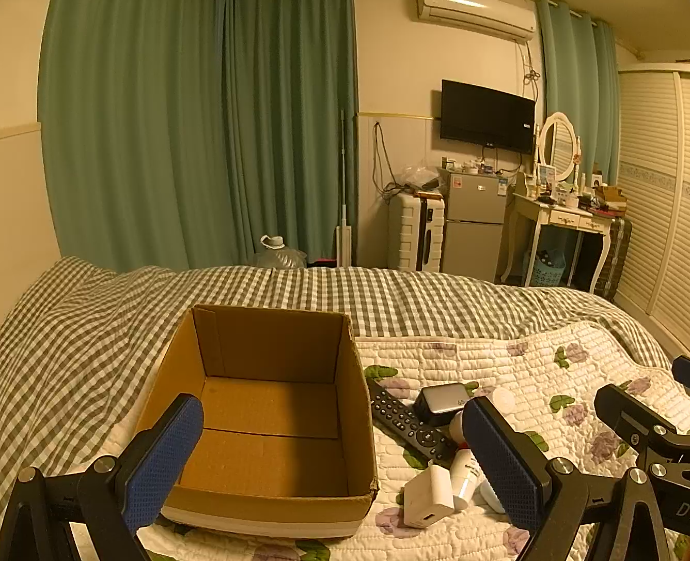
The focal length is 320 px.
Q: Depth-wise, which is further back, pixel (202,71) or pixel (506,233)?
A: pixel (506,233)
Q: Taking depth into account, what's the distance between pixel (411,232) and pixel (202,71) in m?
A: 1.62 metres
Q: Estimate how far from the lens pixel (255,150) is. Give it in m.
A: 2.06 metres
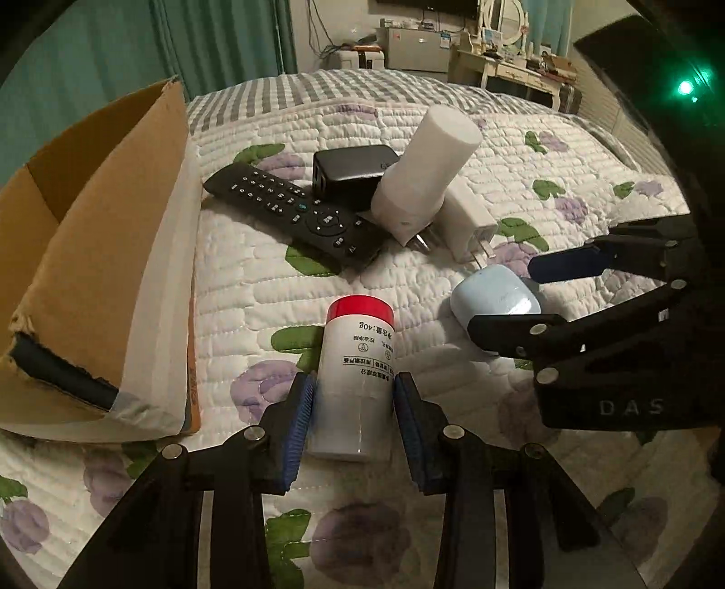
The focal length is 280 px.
Q: Depth-wise, which is further back, pixel (116,319) or pixel (359,103)?
A: pixel (359,103)
Q: Taking depth into account, what's the distance between pixel (403,92) and pixel (480,231) in m?
A: 0.24 metres
Q: Estimate how far from the lens pixel (403,92) is. Give it in m.
A: 0.26 metres
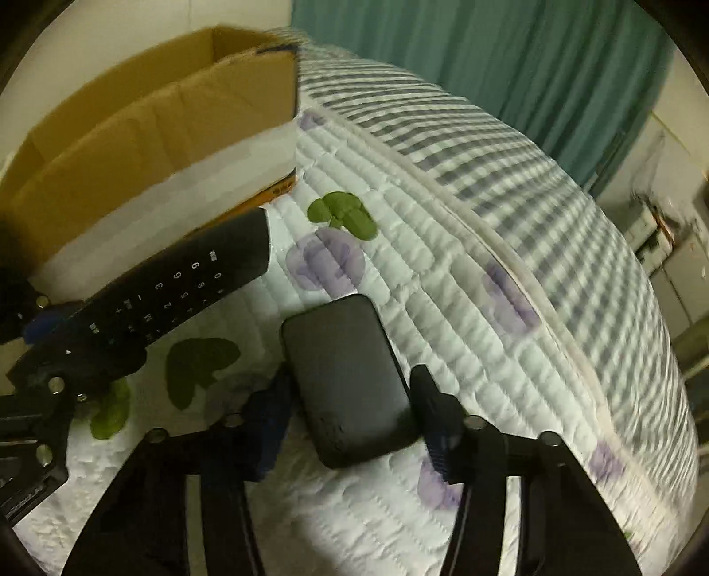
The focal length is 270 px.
Q: Depth-wise, which is further back, pixel (321,295) or pixel (247,254)?
A: pixel (321,295)
Q: Taking depth into account, what's the distance between pixel (554,197) and pixel (287,288) in m?
A: 0.22 metres
Q: Estimate how far from the lens pixel (554,197) is. Give it in m.
A: 0.17 metres
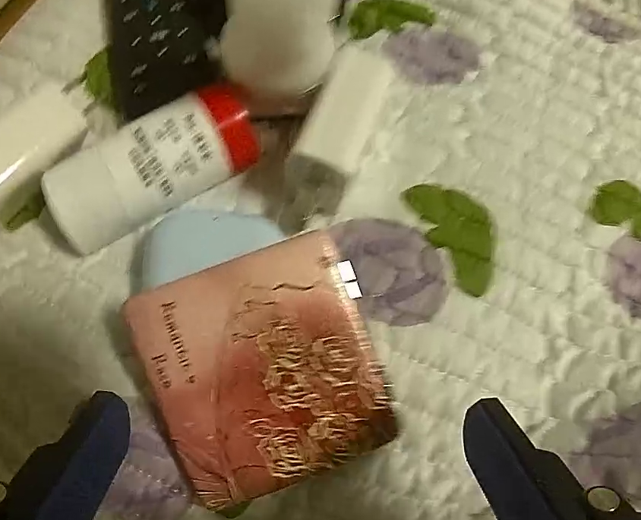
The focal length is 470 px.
Q: Depth-wise, which is further back, pixel (326,97) or pixel (170,378)?
A: pixel (326,97)
Q: Taking depth into account, what's the distance between pixel (170,378) and pixel (347,64) in m?
A: 0.12 metres
Q: Estimate how far from the lens pixel (488,228) is. Give it in m.
A: 0.17 metres
